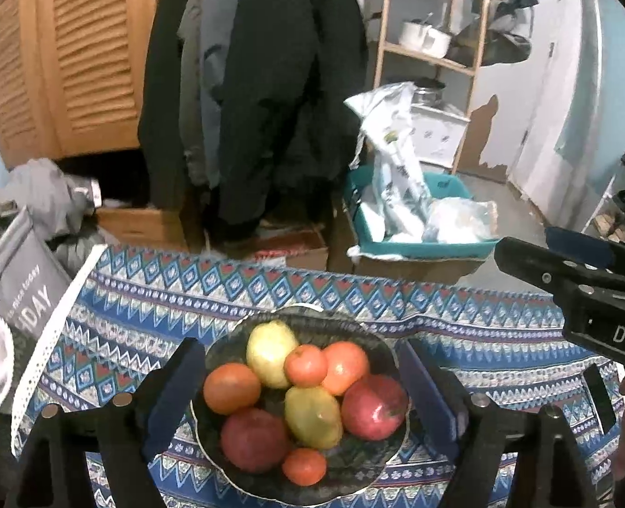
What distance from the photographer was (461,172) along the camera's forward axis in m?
1.64

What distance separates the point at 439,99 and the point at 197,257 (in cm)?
81.7

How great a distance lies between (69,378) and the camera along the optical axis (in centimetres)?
25.5

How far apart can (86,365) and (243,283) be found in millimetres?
269

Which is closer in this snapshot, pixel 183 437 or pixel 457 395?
pixel 457 395

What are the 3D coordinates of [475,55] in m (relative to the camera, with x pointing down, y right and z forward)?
(-0.557, 0.462, 0.556)

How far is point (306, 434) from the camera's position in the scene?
0.25 meters

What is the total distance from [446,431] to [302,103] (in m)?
0.59

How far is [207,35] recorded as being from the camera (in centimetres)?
36.2

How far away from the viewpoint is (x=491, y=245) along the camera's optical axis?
22.89 inches

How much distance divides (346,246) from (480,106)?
142.1 centimetres

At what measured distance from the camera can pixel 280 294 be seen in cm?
40.7

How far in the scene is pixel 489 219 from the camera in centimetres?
54.7

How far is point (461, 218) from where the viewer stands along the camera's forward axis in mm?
603

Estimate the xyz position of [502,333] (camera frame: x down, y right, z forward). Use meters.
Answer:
(0.132, 0.328, 0.395)

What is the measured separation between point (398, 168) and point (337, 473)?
0.53 m

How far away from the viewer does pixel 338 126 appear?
53.6cm

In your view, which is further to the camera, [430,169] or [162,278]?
[430,169]

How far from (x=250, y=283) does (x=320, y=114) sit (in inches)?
14.44

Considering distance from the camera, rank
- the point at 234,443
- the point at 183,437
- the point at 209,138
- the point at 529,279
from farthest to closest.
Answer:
the point at 209,138 > the point at 183,437 > the point at 234,443 > the point at 529,279

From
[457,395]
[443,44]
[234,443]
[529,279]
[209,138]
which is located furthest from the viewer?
[443,44]

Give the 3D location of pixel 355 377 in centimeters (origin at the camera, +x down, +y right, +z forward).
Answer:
(13.9, 5.0, 29.9)

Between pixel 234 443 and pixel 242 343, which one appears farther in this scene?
pixel 242 343
